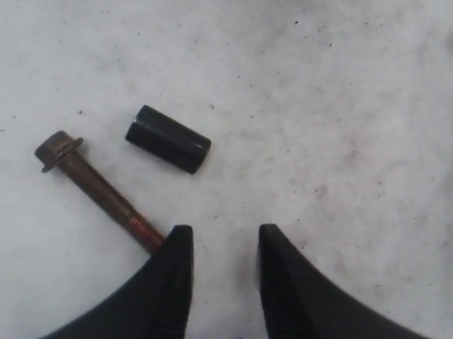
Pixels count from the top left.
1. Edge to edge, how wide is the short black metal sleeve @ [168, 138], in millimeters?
17 millimeters.
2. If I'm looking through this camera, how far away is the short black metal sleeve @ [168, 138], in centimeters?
14.5 centimeters.
